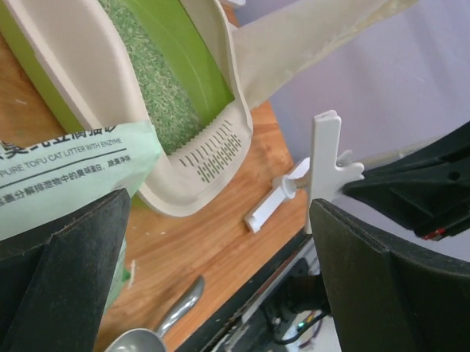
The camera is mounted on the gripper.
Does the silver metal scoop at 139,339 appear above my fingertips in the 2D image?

No.

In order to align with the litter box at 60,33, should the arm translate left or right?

Looks like left.

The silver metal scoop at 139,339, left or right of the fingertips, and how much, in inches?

Around 3.3 in left.

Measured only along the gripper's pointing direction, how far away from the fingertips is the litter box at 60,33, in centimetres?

18.8 cm along the approach axis.

